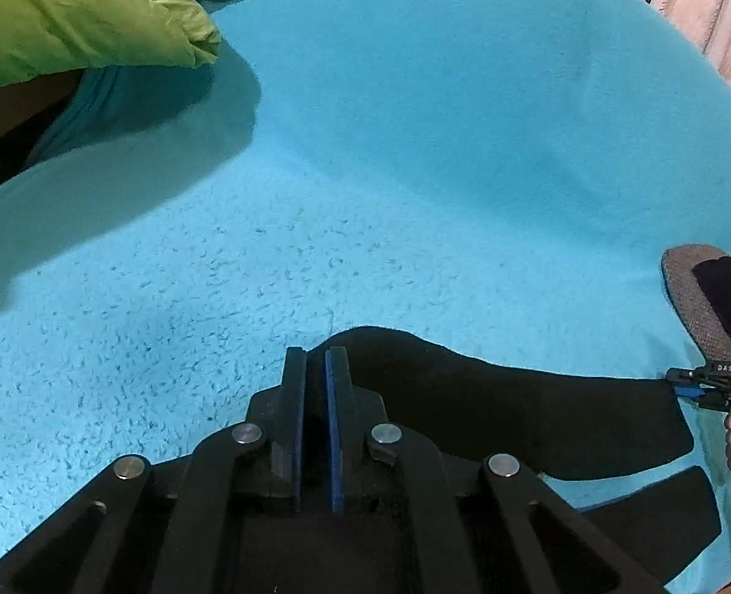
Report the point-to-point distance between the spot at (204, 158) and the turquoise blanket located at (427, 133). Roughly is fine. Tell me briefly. About 297 mm apart.
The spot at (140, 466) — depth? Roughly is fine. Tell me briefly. Approximately 62 mm.
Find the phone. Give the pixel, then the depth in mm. I can't see the phone here.
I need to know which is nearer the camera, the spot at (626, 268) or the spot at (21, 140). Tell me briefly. The spot at (21, 140), I think.
